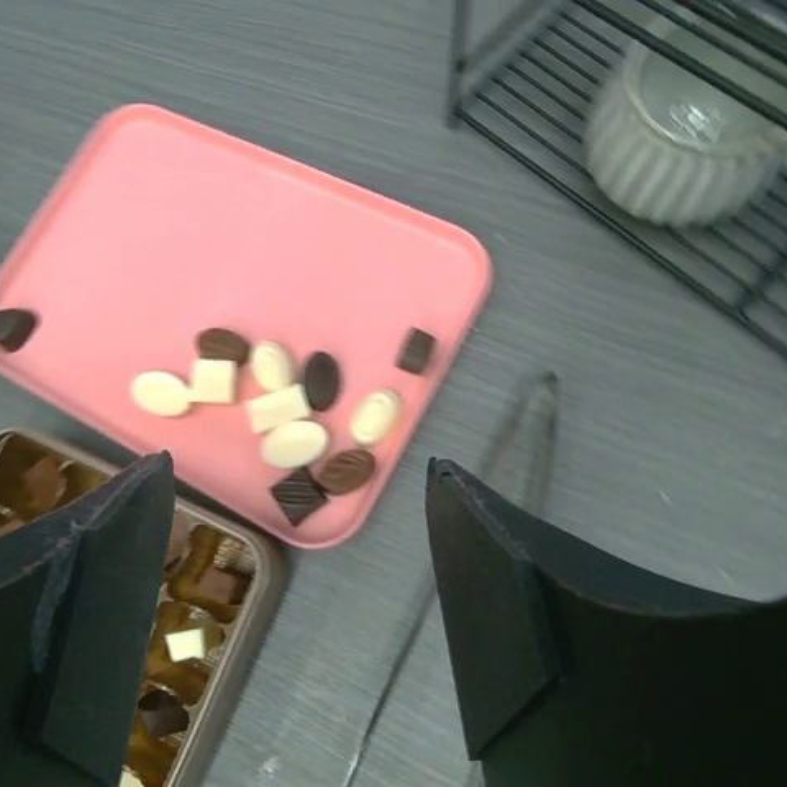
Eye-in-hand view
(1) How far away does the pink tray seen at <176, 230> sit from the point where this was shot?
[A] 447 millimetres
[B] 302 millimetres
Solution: A
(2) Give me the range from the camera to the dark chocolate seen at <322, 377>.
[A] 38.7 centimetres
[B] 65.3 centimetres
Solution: A
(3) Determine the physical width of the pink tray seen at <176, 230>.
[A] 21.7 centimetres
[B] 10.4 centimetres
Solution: A
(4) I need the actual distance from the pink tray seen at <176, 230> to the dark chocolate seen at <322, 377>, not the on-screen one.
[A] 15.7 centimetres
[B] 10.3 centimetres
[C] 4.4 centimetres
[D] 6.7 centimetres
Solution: A
